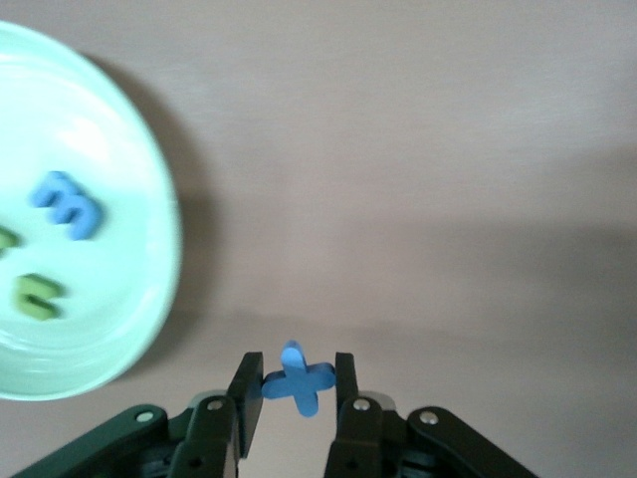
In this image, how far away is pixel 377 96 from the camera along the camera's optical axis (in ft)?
0.646

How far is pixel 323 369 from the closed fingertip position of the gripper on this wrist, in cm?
2.0

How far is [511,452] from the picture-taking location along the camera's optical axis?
225 millimetres

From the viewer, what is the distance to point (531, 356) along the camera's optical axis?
214mm

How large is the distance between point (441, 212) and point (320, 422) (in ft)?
0.470

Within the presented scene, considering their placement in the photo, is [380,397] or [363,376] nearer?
[380,397]

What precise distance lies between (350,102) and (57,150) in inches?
6.48

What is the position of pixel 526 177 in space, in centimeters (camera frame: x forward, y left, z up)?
(19.8, -10.5, 3.4)

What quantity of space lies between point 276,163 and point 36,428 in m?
0.238

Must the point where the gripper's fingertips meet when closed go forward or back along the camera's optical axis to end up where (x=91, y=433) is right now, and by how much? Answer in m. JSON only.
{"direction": "back", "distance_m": 0.062}

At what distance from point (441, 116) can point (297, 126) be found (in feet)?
0.244

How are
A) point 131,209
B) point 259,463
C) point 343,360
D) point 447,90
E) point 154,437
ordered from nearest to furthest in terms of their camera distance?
point 154,437, point 343,360, point 447,90, point 131,209, point 259,463

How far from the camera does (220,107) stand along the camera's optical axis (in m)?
0.204

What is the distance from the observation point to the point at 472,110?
0.637ft

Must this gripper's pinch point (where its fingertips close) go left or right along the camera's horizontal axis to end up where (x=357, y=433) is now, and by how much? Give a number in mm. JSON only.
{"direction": "right", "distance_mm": 20}

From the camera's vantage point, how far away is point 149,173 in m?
0.207

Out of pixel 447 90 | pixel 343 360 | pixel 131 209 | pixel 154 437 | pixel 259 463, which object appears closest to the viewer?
pixel 154 437

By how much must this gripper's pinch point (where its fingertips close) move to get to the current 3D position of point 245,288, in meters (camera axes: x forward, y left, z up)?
(0.057, 0.033, 0.036)

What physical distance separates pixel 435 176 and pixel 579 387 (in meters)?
0.145

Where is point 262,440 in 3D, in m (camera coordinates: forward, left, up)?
(0.239, 0.037, -0.123)

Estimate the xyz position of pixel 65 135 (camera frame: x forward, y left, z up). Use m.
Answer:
(0.211, 0.142, 0.059)

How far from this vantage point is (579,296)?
20.6 cm

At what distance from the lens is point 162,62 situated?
20.3 cm

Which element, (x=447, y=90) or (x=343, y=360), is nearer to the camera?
(x=343, y=360)

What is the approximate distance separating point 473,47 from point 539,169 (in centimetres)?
7.0

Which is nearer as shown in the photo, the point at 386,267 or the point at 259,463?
the point at 386,267

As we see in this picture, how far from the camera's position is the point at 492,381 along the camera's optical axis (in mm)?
219
